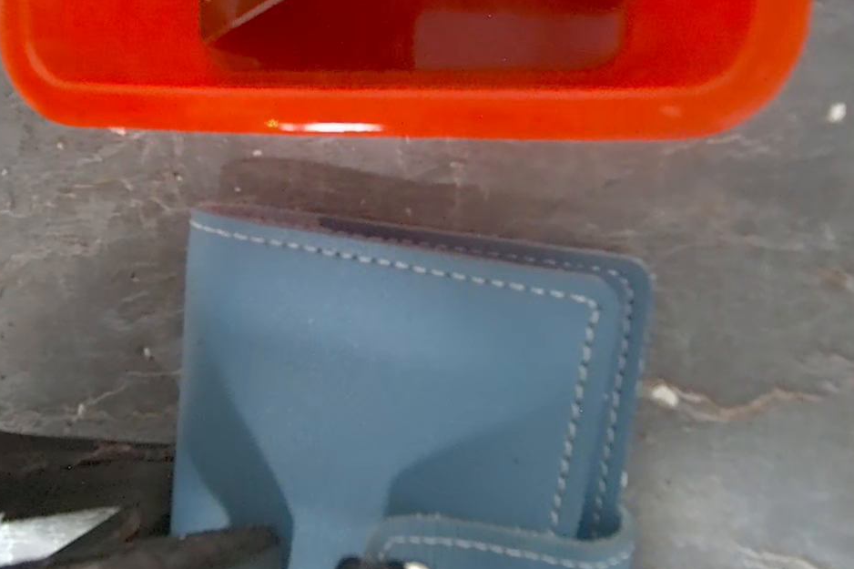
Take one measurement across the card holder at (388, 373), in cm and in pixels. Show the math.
Physical size ≈ 7.8 cm
Opposite edges: (173, 493), (623, 520)
Apparent size = sqrt((623 - 173)^2 + (520 - 493)^2) = 451 px
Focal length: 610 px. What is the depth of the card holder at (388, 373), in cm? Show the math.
Distance from the camera = focal length * physical size / apparent size = 610 * 7.8 / 451 = 10.5 cm
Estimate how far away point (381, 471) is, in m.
0.102
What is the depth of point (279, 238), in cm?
10.1
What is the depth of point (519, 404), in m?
0.096
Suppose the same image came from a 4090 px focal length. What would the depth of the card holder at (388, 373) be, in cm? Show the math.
Distance from the camera = focal length * physical size / apparent size = 4090 * 7.8 / 451 = 70.7 cm
